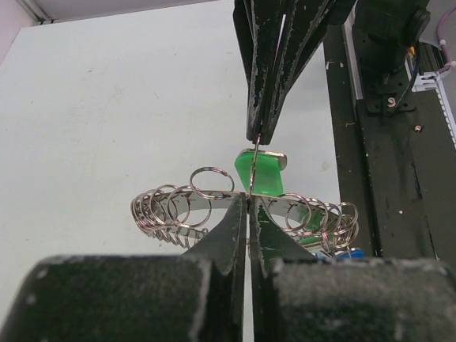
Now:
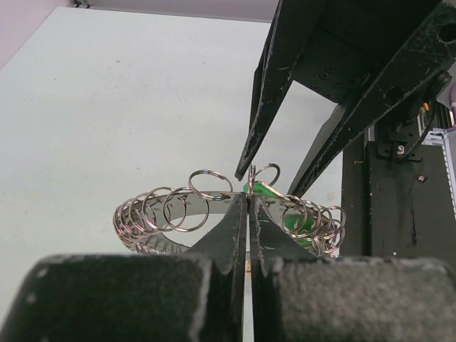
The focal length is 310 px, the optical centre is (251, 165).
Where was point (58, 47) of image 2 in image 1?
[29, 70]
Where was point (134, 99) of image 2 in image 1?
[112, 106]
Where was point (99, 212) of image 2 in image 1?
[96, 226]
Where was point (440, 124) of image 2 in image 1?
[430, 67]
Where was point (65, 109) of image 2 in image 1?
[46, 130]
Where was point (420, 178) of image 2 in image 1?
[417, 128]
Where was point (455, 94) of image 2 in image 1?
[443, 31]
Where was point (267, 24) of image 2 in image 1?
[230, 0]
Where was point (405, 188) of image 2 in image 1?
[402, 141]
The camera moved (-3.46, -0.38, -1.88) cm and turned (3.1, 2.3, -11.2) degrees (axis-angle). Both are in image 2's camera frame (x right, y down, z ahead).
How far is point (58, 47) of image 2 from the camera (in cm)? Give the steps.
Match in image 1: (29, 70)
Lens distortion: small
Without the rotation = (29, 70) rotated by (-3.1, -2.3, 11.2) degrees = (36, 43)
Parallax in x = 36 - 58 = -22 px
Pixels from centre = 36 - 251 = -215 px
Depth = (focal length · move right - pixels from centre · move ahead) / parallax = (310 · (-3.46) - (-215) · (-1.88)) / (-22) = (-1072.6 - 404.2) / (-22) = -1476.8 / (-22) = 67.1 cm
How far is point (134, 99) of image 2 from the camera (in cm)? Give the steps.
Match in image 1: (112, 106)
Lens distortion: small
Without the rotation = (112, 106) rotated by (-3.1, -2.3, 11.2) degrees = (111, 95)
Parallax in x = 111 - 134 = -23 px
Pixels from centre = 111 - 251 = -140 px
Depth = (focal length · move right - pixels from centre · move ahead) / parallax = (310 · (-3.46) - (-140) · (-1.88)) / (-23) = (-1072.6 - 263.2) / (-23) = -1335.8 / (-23) = 58.1 cm
